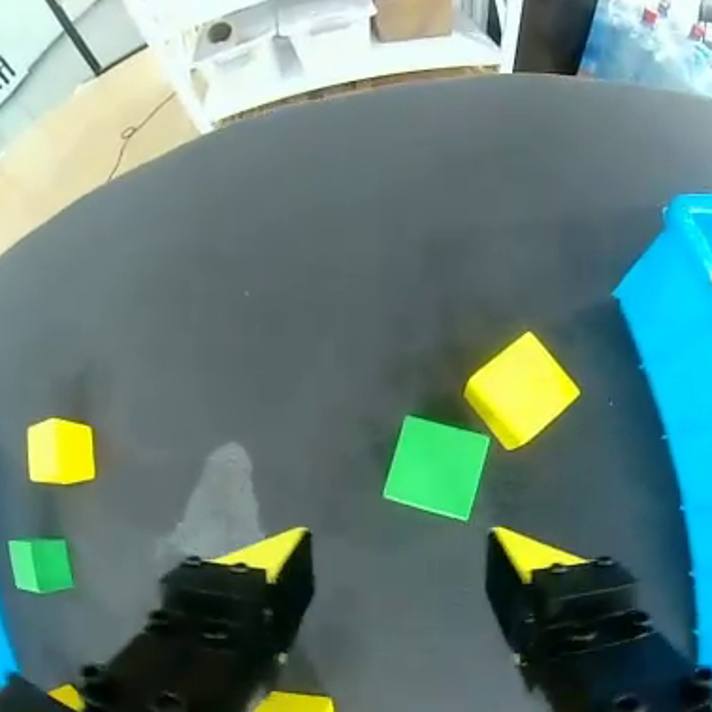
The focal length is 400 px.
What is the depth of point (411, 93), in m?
0.207
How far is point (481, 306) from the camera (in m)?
0.171
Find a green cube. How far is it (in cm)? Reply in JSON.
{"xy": [439, 468], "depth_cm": 12.7}
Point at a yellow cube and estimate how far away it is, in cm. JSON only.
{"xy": [518, 387], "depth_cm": 13.2}
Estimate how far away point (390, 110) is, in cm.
20.3
